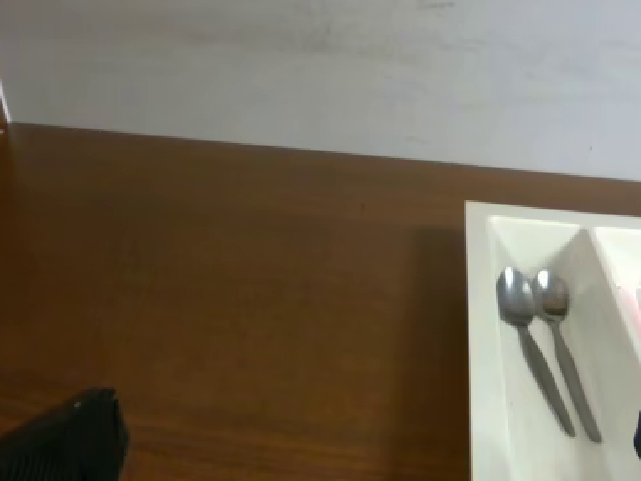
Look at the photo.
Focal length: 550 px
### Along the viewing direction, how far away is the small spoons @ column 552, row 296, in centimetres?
38.2 centimetres

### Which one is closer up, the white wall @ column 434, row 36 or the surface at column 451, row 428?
the surface at column 451, row 428

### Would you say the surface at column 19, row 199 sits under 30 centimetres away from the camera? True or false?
false

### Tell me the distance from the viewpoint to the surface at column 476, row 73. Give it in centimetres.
55.2 centimetres

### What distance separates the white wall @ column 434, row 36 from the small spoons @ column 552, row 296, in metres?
0.304 metres

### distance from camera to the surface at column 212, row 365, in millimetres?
351 millimetres

